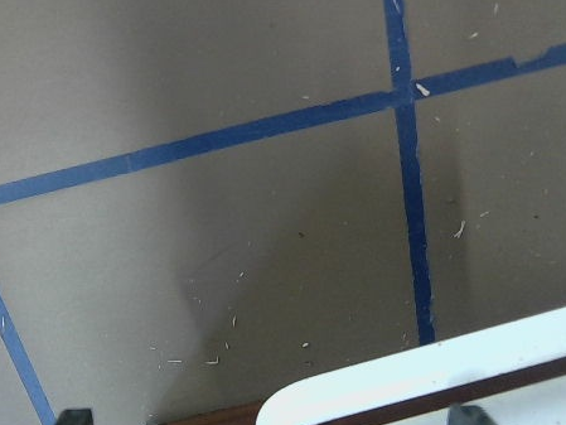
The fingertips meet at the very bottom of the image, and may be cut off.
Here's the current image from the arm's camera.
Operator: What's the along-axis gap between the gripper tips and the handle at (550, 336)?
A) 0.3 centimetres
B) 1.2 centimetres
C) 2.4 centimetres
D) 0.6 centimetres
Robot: C) 2.4 centimetres
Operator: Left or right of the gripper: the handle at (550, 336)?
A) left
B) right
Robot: B) right
